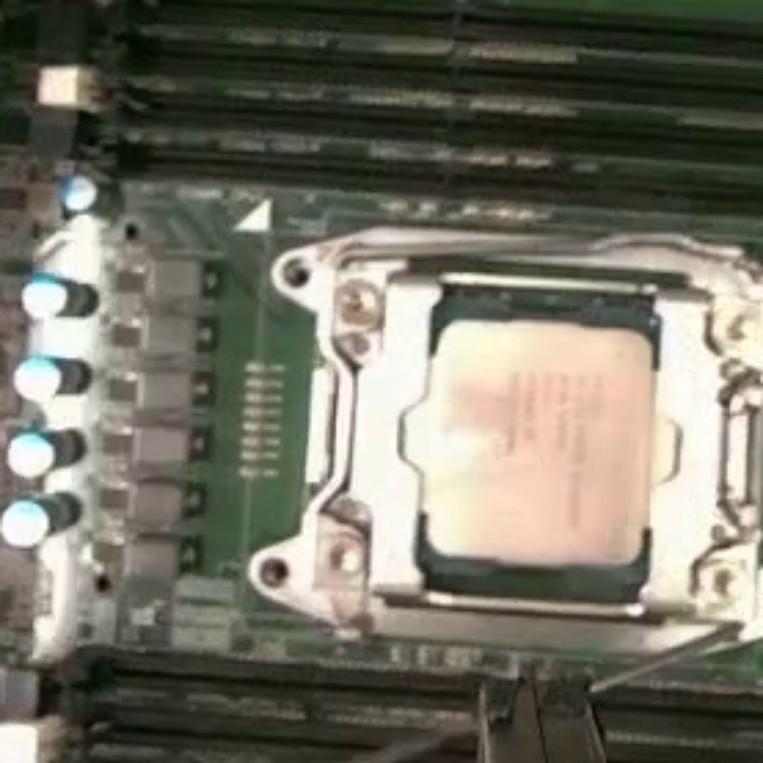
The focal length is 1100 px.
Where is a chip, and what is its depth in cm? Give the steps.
Location: (532, 436)
Edges: (406, 443), (654, 443)
Apparent span = 654 − 406 = 248 px
Physical span ≈ 4.5 cm
Distance = focal length × physical span ÷ apparent span = 1100 × 4.5 ÷ 248 = 20.0 cm
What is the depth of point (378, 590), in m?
0.197
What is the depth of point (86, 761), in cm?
19.5
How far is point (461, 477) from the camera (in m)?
0.197
